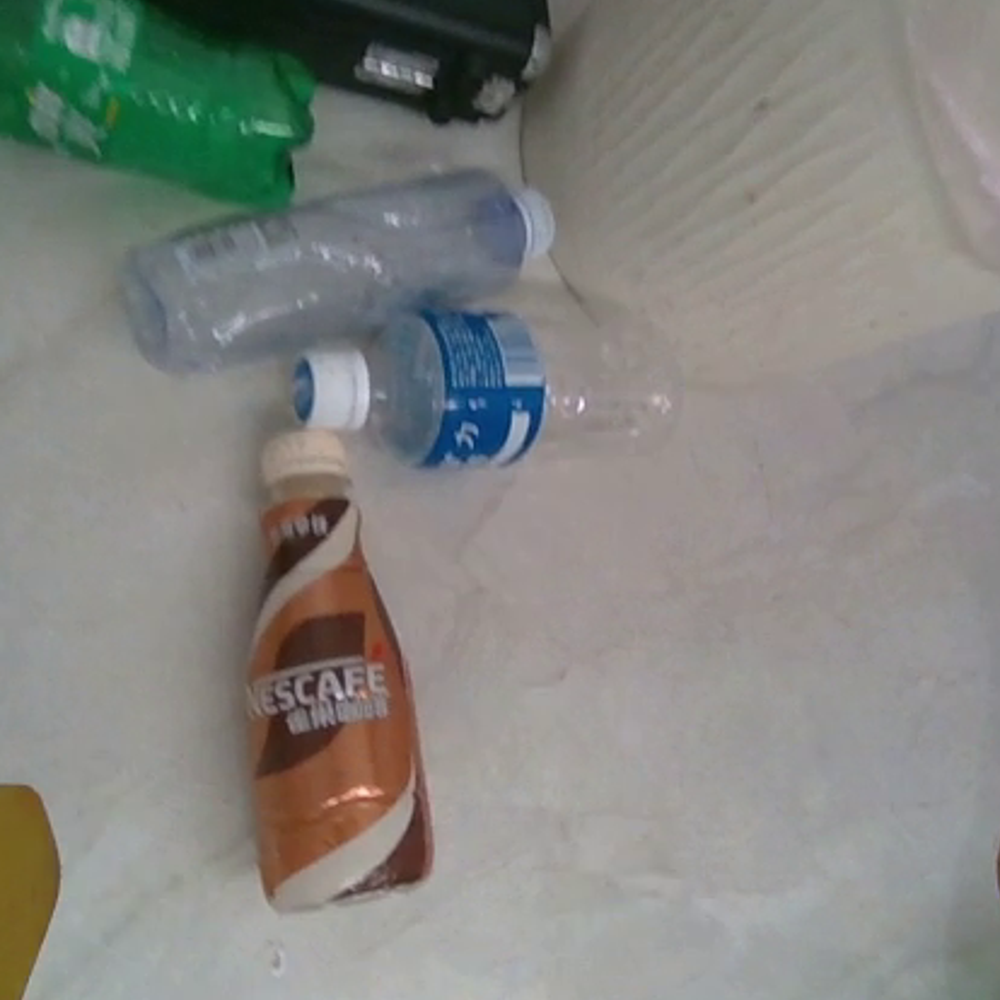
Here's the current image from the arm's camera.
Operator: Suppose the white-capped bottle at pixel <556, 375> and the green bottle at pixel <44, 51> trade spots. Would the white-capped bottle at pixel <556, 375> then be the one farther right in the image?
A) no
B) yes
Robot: A
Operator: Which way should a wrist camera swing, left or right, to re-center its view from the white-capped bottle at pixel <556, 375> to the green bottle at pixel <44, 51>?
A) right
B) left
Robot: B
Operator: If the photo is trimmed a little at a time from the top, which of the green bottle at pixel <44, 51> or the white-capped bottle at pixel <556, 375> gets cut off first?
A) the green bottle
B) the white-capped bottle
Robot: A
